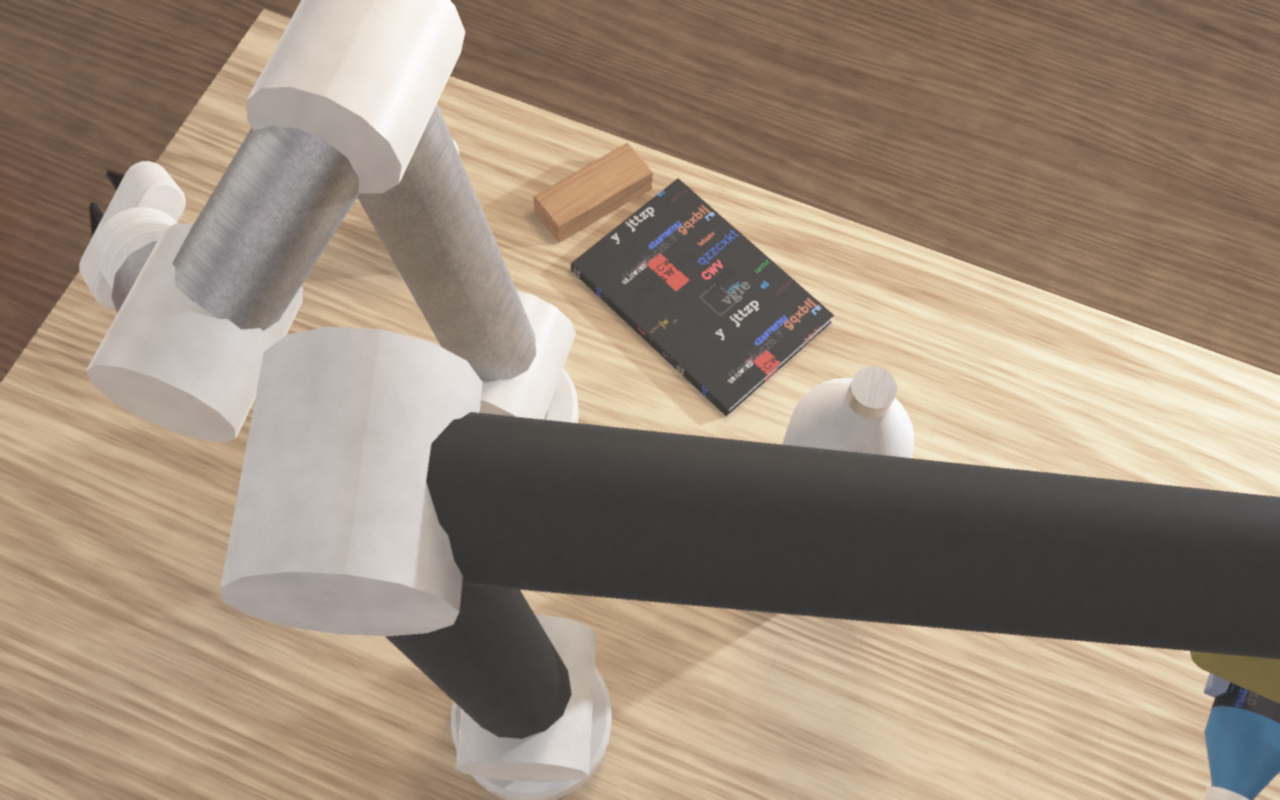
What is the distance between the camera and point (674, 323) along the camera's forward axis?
116.5 cm

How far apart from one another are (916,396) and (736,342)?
0.172 m

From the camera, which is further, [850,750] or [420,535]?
[850,750]

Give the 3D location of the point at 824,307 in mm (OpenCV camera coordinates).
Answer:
(172, -86, 1178)

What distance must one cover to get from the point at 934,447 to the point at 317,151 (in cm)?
64.5

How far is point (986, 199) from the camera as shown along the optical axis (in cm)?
212.4

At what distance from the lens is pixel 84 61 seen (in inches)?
85.90

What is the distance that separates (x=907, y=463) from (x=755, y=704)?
53.3 cm

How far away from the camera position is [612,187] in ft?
3.956

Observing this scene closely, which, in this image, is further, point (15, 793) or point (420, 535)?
point (15, 793)

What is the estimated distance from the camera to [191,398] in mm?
726

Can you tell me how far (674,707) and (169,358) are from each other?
1.680 feet

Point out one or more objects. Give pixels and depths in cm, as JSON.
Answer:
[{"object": "block", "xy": [593, 192], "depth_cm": 120.3}]

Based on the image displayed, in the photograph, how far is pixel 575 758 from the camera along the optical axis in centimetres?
89.6

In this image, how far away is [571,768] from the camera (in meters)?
0.893

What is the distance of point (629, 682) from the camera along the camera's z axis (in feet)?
3.415

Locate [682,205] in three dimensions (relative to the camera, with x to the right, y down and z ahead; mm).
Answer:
(41, -188, 1219)

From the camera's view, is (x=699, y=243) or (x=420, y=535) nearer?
(x=420, y=535)
